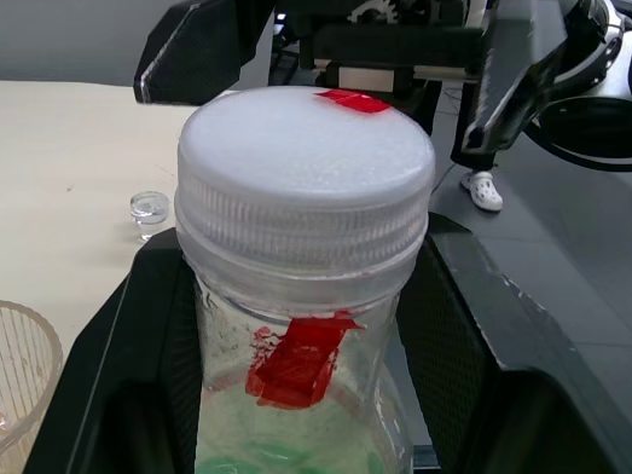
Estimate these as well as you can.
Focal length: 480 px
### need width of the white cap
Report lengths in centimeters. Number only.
3.3

